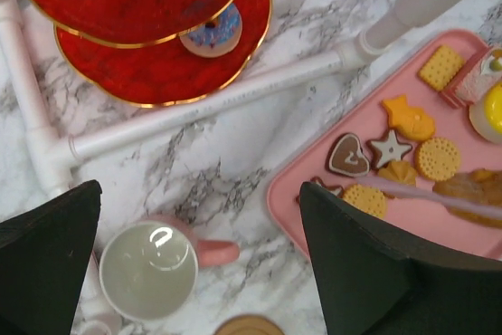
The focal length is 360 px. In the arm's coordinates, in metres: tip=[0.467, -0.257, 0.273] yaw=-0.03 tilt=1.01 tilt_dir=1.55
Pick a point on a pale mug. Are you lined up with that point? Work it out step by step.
Pale mug: at (151, 262)
Spot straight below the gripper: (211, 192)
Gap right in the image ≈ -0.065 m
Gap up in the image ≈ -0.075 m
Image right, in the arm's axes = (cos(yaw), sin(yaw)) = (cos(-0.03), sin(-0.03)) = (1.000, -0.030)
Image up, in the arm's axes = (-sin(yaw), cos(yaw)) = (0.030, 1.000)
Move = gap right * image right + gap up * image up = -0.065 * (1.000, -0.030) + (-0.075) * (0.030, 1.000) = (-0.067, -0.073) m
New position = tip + move = (0.467, -0.257) + (-0.067, -0.073) = (0.400, -0.330) m
Length of the move = sqrt((-0.067)^2 + (-0.073)^2) = 0.099 m
Lined up (within 0.02 m)? 0.099 >= 0.02, so no
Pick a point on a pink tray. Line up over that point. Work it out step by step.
Pink tray: at (426, 219)
Spot straight below the gripper: (211, 192)
Gap right in the image ≈ 0.238 m
Gap up in the image ≈ -0.030 m
Image right, in the arm's axes = (cos(yaw), sin(yaw)) = (cos(-0.03), sin(-0.03)) = (1.000, -0.030)
Image up, in the arm's axes = (-sin(yaw), cos(yaw)) = (0.030, 1.000)
Move = gap right * image right + gap up * image up = 0.238 * (1.000, -0.030) + (-0.030) * (0.030, 1.000) = (0.237, -0.037) m
New position = tip + move = (0.467, -0.257) + (0.237, -0.037) = (0.704, -0.294) m
Length of the move = sqrt(0.237^2 + (-0.037)^2) = 0.240 m
Lined up before the move (within 0.02 m)? 0.240 >= 0.02, so no
